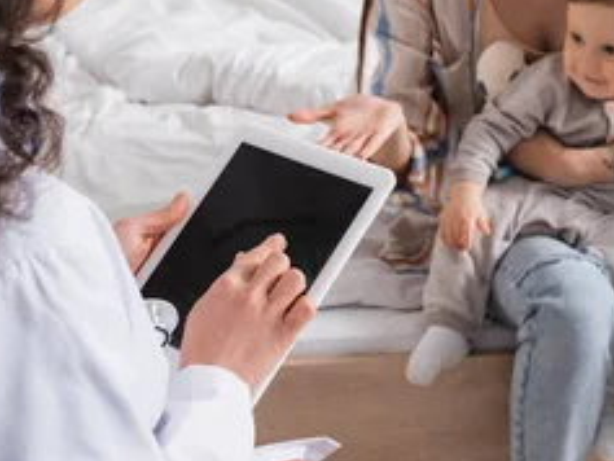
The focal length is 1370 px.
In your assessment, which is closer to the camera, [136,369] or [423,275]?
[136,369]

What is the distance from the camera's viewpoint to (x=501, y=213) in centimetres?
154

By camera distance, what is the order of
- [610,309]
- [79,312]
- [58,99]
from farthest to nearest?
[58,99], [610,309], [79,312]

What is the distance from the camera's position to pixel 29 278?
79 centimetres

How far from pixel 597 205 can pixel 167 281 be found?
55 centimetres

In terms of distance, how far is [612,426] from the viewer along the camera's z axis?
148 cm

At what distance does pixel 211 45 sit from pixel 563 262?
0.83 m

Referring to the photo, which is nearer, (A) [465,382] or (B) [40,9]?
(B) [40,9]

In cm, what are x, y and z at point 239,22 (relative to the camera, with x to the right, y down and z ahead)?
(-11, -34, 220)

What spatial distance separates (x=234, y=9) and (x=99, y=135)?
1.70 feet

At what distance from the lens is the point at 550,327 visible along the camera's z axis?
1.42 meters

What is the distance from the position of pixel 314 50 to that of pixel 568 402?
2.65ft

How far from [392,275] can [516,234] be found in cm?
17

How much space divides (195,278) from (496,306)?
416 mm

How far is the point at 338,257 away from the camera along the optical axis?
121 centimetres

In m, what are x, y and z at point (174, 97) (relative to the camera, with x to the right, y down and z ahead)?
(-0.19, -0.19, 1.98)

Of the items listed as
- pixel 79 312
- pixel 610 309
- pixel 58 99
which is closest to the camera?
pixel 79 312

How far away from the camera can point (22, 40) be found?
819 millimetres

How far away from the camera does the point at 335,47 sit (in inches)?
81.5

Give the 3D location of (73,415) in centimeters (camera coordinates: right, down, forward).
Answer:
(-13, 11, 79)

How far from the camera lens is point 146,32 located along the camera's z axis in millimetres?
2097

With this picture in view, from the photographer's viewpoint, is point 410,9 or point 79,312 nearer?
point 79,312

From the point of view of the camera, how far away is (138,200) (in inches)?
67.1
